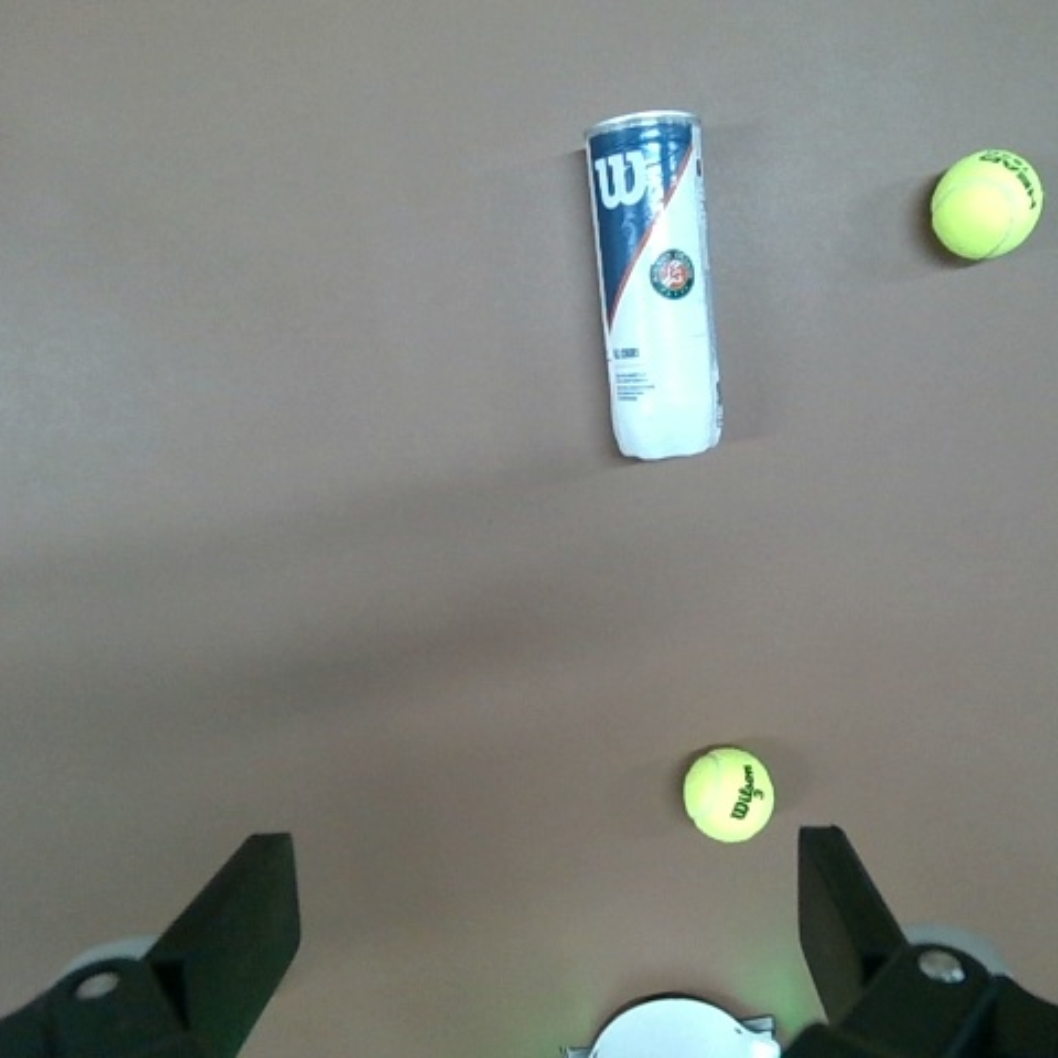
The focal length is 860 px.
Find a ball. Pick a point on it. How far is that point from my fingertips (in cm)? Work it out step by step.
Where the fingertips would meet: pixel (548, 843), depth ≈ 16.4 cm
Ball: pixel (990, 203), depth ≈ 53.3 cm
Forward = object depth - fingertip depth = 53.3 - 16.4 = 36.9 cm
Right of the fingertips ≈ 25.4 cm
Down from the fingertips ≈ -26.7 cm
Distance = sqrt(forward^2 + right^2 + down^2) = sqrt(36.9^2 + 25.4^2 + (-26.7)^2) = 52.2 cm
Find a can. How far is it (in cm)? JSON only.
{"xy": [655, 285], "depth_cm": 52.9}
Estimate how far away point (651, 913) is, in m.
0.715
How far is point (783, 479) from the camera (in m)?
0.630
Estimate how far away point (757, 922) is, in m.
0.718
